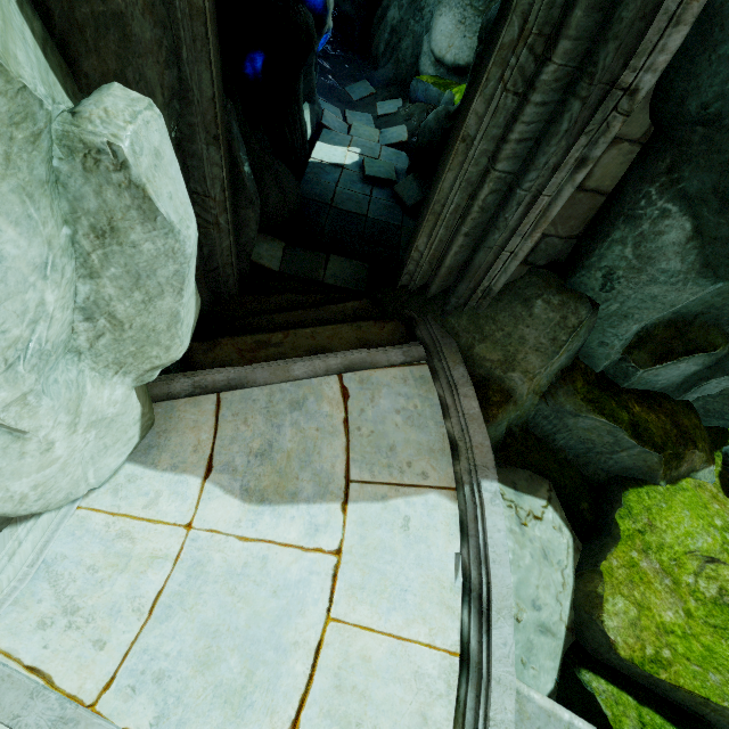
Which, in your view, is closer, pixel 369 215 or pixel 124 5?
pixel 124 5

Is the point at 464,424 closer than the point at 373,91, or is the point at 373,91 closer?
the point at 464,424

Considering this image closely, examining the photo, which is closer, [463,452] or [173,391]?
[173,391]

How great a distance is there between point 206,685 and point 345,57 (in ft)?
53.3

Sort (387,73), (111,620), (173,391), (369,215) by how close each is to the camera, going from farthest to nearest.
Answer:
(387,73) > (369,215) > (173,391) > (111,620)

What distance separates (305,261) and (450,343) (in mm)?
3219

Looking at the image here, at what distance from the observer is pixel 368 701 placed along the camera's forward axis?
9.89 ft

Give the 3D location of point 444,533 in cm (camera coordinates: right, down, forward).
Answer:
(85, 179, 386)

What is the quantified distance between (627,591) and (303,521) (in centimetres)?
406

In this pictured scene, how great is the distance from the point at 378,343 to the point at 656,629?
479 cm

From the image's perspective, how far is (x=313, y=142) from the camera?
9.19 m

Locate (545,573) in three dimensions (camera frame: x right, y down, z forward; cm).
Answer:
(220, 254, 443)

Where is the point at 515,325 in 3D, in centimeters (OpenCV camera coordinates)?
(192, -50, 462)

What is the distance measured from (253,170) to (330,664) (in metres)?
6.57

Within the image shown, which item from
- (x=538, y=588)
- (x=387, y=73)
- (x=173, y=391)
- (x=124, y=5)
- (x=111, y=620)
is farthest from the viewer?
(x=387, y=73)

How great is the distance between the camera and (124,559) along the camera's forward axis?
10.4 ft

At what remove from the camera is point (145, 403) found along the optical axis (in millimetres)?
3488

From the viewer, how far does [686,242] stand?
3256mm

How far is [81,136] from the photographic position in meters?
1.56

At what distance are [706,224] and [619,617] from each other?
4.33 m

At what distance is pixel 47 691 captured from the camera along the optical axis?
264cm

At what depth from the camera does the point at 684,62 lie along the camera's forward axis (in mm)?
2568

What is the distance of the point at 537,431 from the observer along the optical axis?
5488 millimetres
